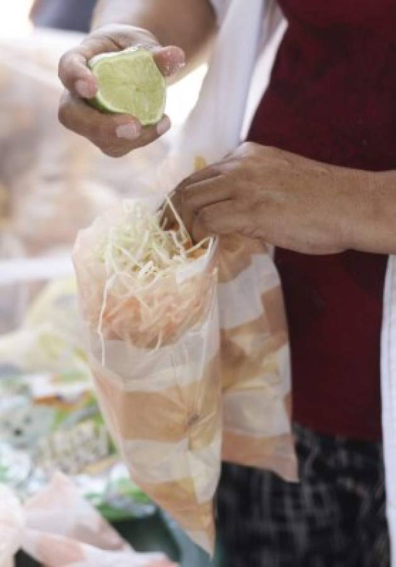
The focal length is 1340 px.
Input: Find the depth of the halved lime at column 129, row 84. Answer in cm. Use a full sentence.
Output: From the lens, the halved lime at column 129, row 84 is about 86.8 cm away.
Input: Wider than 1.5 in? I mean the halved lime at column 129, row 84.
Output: yep
